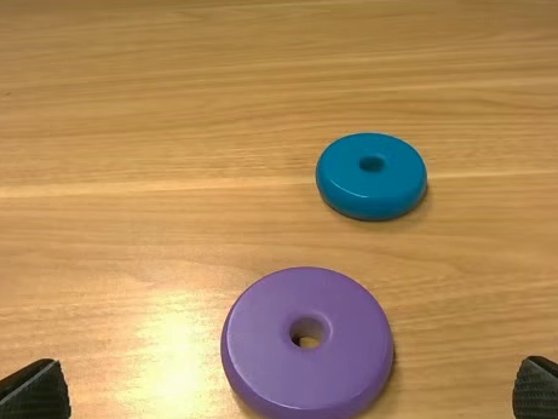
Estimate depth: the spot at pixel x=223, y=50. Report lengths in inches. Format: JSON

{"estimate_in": 17.4}

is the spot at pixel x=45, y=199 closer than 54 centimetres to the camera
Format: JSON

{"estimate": true}

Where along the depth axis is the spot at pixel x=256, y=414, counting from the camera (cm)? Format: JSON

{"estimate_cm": 20.1}

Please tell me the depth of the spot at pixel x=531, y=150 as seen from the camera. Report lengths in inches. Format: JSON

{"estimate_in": 12.6}

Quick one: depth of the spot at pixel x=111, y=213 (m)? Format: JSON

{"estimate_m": 0.295}

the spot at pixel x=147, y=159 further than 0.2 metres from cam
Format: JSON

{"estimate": true}

